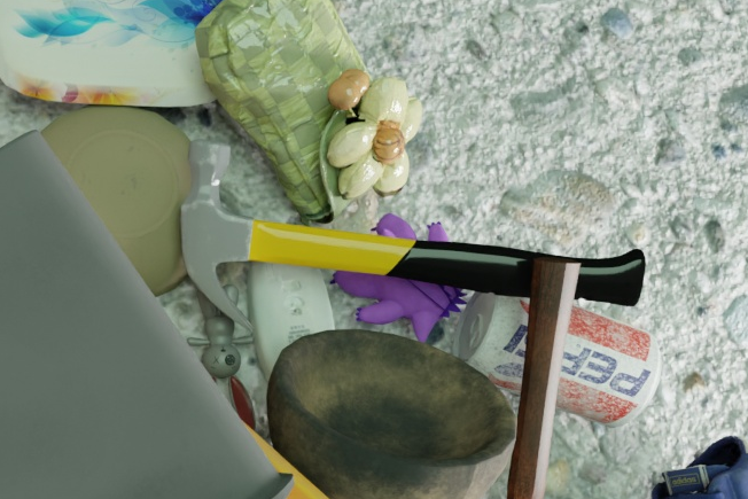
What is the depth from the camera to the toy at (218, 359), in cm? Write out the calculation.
Opposite edges: (195, 290), (255, 429)
Physical size parallel to the image plane: about 11.0 cm
Apparent size = sqrt((255 - 195)^2 + (429 - 290)^2) = 151 px
Focal length: about 1050 px
Distance from the camera = focal length * physical size / apparent size = 1050 * 11.0 / 151 = 76.5 cm
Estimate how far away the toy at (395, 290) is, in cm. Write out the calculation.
Opposite edges: (440, 224), (358, 321)
Physical size parallel to the image plane: about 9.5 cm
Apparent size = sqrt((440 - 358)^2 + (321 - 224)^2) = 127 px
Distance from the camera = focal length * physical size / apparent size = 1050 * 9.5 / 127 = 78.5 cm
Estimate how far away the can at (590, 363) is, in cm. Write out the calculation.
Opposite edges: (459, 320), (656, 387)
Physical size parallel to the image plane: about 15.6 cm
Apparent size = sqrt((656 - 459)^2 + (387 - 320)^2) = 208 px
Distance from the camera = focal length * physical size / apparent size = 1050 * 15.6 / 208 = 78.8 cm
